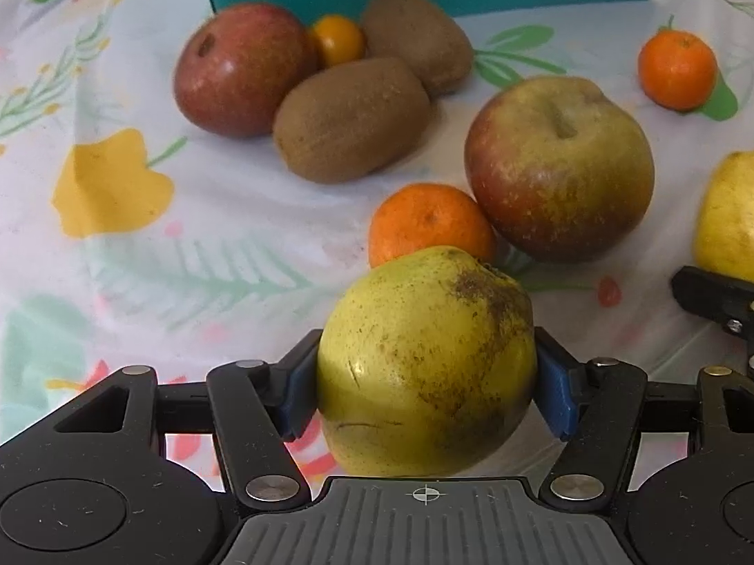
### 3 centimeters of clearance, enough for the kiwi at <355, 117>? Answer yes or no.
no

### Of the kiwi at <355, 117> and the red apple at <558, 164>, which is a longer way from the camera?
the kiwi

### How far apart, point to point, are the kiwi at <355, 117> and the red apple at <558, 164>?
9 centimeters

